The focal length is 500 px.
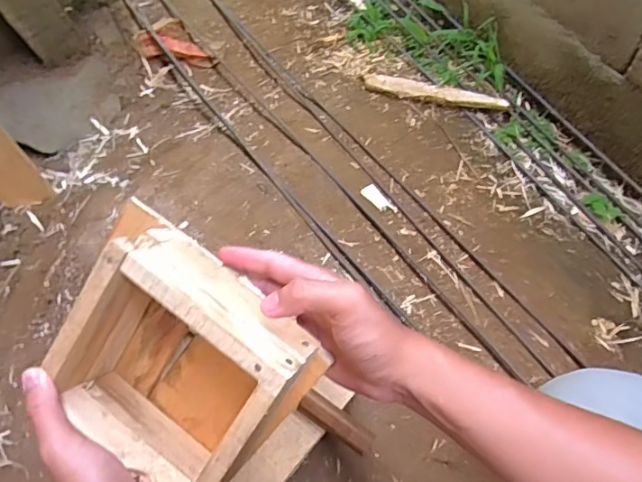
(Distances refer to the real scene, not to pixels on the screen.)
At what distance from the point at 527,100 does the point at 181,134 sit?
2.174 ft

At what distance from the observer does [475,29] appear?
96.5 cm

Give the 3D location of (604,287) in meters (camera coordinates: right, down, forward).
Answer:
(0.440, 0.072, 0.746)

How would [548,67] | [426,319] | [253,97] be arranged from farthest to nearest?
[253,97]
[548,67]
[426,319]

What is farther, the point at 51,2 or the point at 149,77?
the point at 149,77

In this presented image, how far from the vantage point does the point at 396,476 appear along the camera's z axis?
2.064 feet

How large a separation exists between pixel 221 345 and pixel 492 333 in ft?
1.695

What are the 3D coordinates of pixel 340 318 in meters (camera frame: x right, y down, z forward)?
(0.013, 0.050, 0.322)

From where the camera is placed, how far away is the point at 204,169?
0.885 meters

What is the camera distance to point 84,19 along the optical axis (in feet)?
3.617

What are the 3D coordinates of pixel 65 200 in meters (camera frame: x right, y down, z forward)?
(-0.441, -0.070, 0.913)

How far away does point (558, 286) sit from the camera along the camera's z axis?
751mm

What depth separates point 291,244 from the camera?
2.595ft

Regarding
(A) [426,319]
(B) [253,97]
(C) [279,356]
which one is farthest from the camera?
(B) [253,97]

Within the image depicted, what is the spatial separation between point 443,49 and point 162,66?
58.5 centimetres

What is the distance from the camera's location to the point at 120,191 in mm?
882

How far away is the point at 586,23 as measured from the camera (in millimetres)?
729

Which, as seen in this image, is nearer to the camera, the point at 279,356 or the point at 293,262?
the point at 279,356

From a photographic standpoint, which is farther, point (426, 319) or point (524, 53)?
point (524, 53)

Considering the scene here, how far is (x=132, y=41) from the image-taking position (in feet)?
3.635

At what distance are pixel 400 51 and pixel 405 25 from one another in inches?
2.43

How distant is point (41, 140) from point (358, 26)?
691 millimetres

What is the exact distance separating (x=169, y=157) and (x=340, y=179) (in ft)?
1.023
